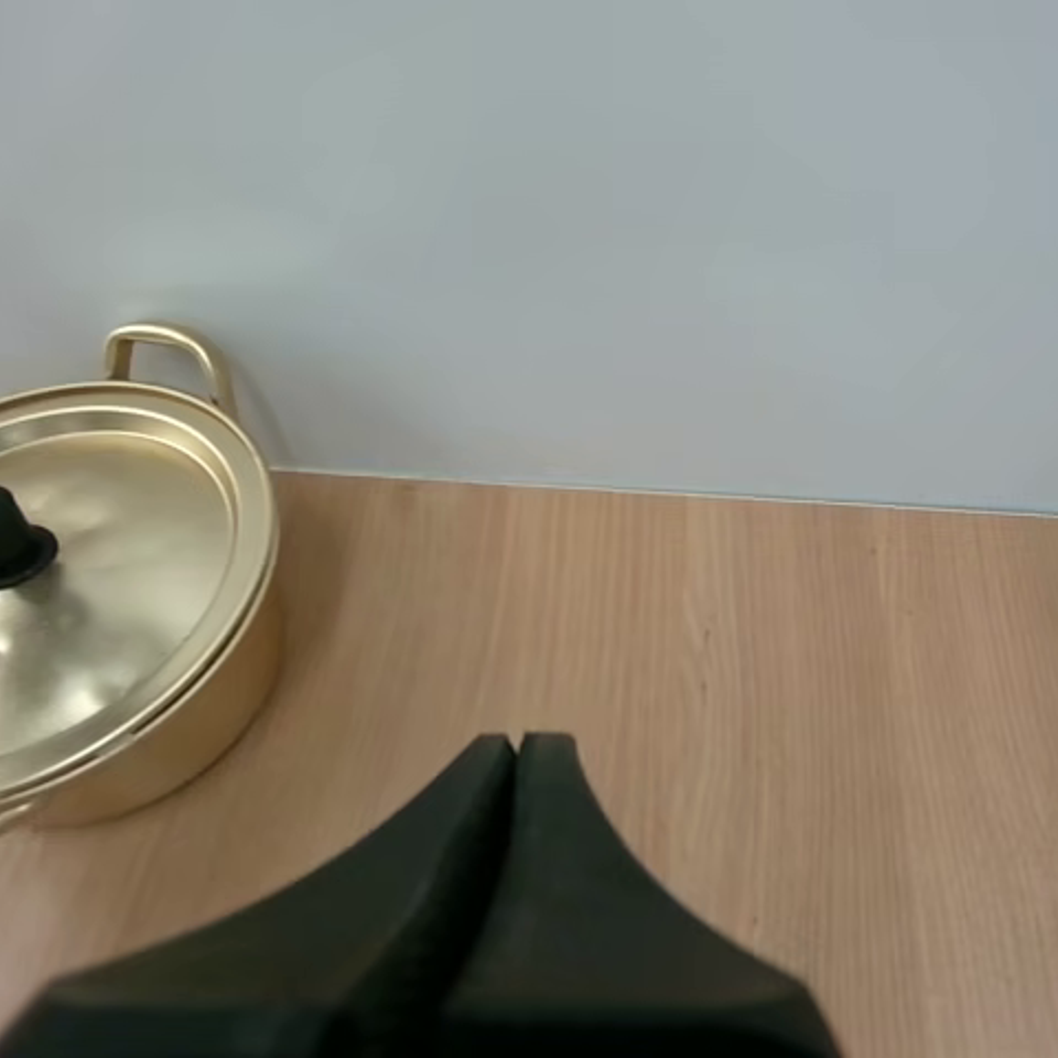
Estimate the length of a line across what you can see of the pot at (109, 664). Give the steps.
True size ≈ 16.7 cm
Edges: (94, 382), (94, 823)
Apparent size = 823 - 382 = 441 px
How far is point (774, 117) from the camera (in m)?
0.251
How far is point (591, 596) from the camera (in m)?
0.364
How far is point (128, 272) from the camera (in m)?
0.321
